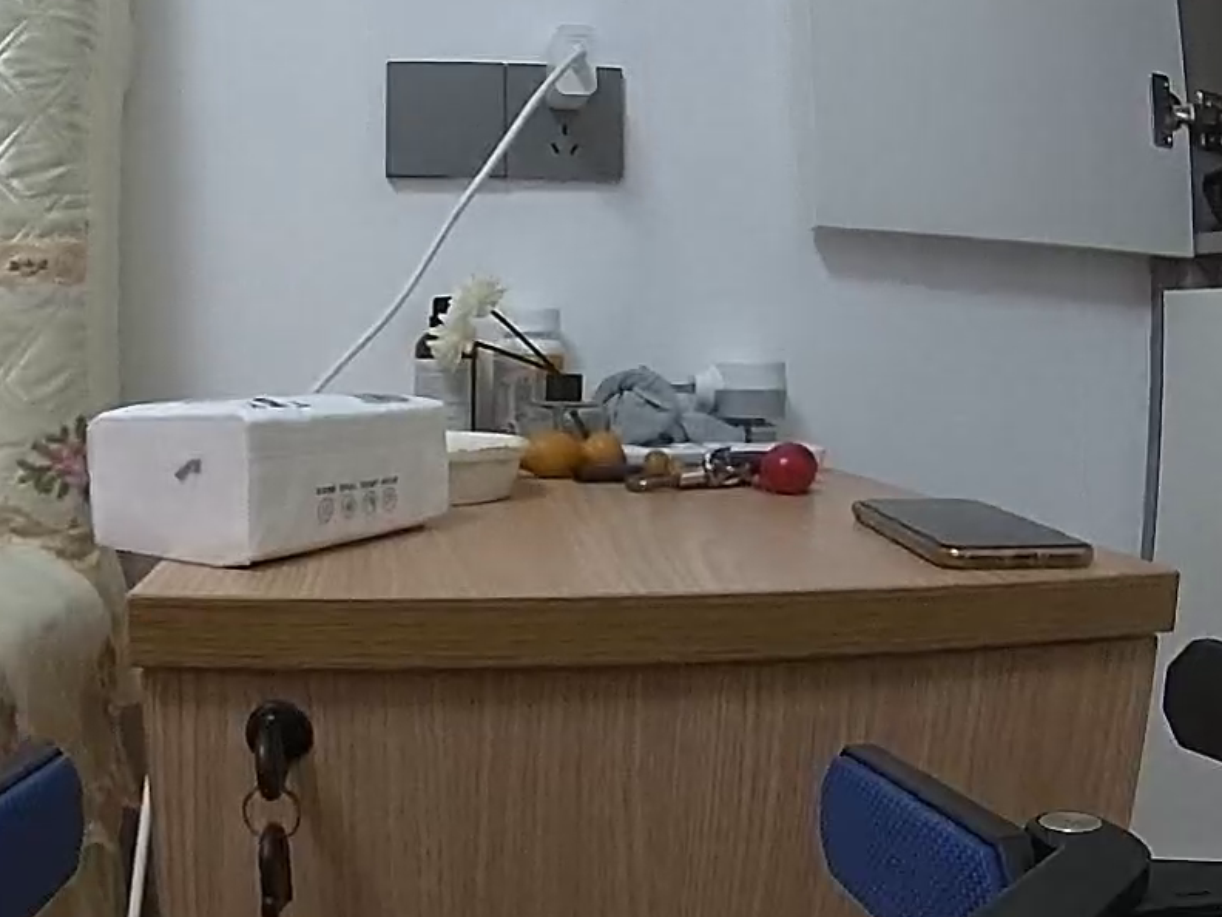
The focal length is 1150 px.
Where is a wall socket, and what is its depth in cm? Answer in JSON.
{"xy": [451, 116], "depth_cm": 78.5}
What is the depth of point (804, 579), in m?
0.40
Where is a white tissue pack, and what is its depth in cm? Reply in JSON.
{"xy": [185, 477], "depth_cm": 41.3}
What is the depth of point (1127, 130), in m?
0.79
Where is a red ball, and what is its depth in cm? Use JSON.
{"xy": [786, 471], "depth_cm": 62.2}
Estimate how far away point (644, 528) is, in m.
0.51
